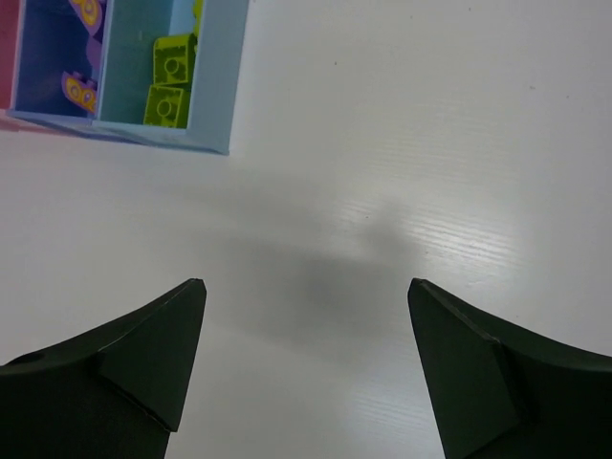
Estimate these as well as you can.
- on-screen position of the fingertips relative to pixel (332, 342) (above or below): above
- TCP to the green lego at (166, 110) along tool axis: 18.8 cm
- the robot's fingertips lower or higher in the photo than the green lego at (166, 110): lower
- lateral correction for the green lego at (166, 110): left
